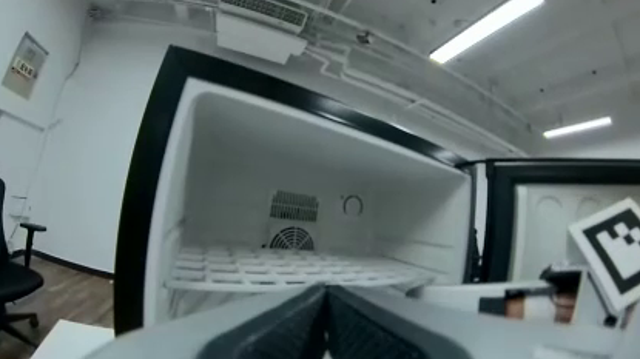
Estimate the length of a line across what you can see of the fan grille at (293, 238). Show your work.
True size: about 6.8 cm
Opposite edges: (273, 238), (312, 238)
Apparent size = 312 - 273 = 39 px
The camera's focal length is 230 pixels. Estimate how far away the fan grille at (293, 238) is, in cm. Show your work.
Distance from the camera = focal length * true size / apparent size = 230 * 6.8 / 39 = 40.1 cm
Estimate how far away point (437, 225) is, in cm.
34.2
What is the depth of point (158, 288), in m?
0.13
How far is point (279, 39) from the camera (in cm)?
223.7
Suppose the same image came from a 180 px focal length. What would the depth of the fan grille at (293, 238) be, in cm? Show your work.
Distance from the camera = focal length * true size / apparent size = 180 * 6.8 / 39 = 31.4 cm
